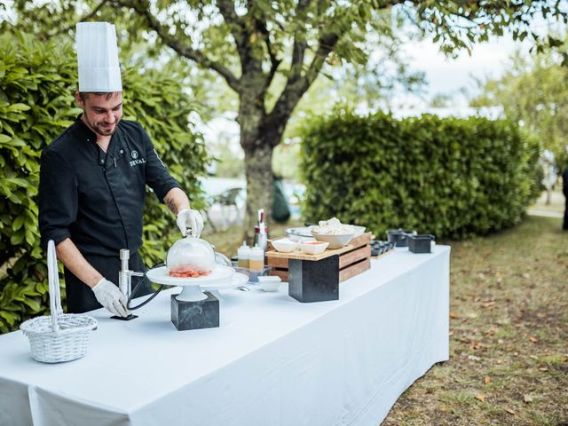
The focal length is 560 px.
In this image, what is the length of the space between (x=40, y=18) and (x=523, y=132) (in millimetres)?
9053

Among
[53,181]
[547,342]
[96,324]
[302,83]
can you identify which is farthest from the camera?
[302,83]

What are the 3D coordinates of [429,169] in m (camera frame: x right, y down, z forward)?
(2.27, -0.67, 8.67)

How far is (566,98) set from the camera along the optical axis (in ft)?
55.1

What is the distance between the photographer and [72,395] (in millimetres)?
1608

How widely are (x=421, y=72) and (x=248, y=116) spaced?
6.57 metres

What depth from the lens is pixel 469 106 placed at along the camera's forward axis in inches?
838

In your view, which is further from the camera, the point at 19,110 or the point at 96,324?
the point at 19,110

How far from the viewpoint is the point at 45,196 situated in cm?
236

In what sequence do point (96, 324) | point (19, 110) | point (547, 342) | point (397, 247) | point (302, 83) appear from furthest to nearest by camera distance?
point (302, 83)
point (547, 342)
point (397, 247)
point (19, 110)
point (96, 324)

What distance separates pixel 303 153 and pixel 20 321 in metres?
5.85

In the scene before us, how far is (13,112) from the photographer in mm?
3229

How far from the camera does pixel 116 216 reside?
2.59 metres

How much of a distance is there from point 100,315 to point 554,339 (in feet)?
13.8

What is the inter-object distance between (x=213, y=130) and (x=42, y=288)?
206 centimetres

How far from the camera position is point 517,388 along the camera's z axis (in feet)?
12.8

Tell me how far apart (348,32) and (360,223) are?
3702mm

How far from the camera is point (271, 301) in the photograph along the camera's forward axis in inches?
103

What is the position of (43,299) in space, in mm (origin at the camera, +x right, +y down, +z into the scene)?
(-1558, 560, 3590)

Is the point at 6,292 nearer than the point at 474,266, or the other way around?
the point at 6,292

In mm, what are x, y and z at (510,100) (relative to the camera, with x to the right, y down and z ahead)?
(7564, -3745, 18516)

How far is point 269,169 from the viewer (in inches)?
299

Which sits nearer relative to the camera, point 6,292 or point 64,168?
point 64,168
